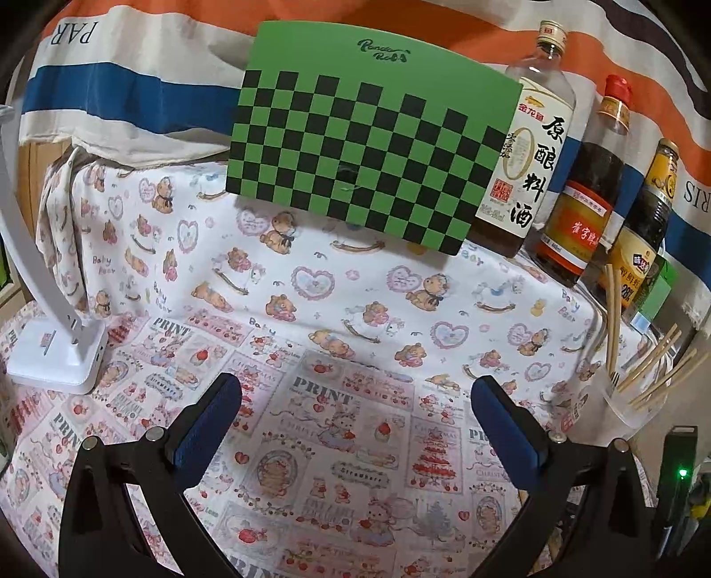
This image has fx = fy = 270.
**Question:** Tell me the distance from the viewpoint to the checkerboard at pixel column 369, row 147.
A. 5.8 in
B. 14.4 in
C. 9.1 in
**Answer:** A.

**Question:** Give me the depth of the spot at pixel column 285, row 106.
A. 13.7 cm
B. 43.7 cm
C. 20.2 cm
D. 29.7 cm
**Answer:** A.

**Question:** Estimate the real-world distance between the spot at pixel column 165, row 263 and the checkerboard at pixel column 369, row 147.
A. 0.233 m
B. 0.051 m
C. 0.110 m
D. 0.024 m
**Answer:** A.

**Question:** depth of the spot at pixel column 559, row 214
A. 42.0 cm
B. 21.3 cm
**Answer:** B.

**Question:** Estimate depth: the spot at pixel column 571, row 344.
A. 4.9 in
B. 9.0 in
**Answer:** B.

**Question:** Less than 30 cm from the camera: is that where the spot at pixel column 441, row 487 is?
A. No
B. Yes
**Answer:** B.

